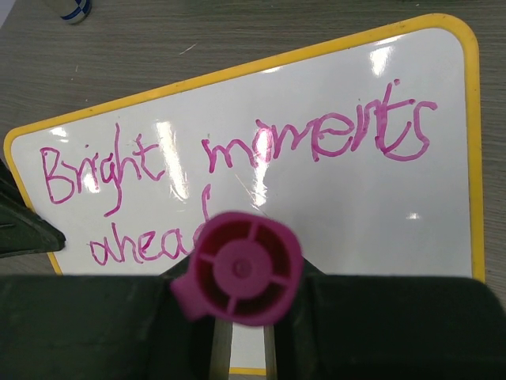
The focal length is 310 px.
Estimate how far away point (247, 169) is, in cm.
17.9
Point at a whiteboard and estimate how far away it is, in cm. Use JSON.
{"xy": [345, 138], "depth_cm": 16.0}
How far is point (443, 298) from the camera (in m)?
0.03
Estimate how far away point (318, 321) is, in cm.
3.7
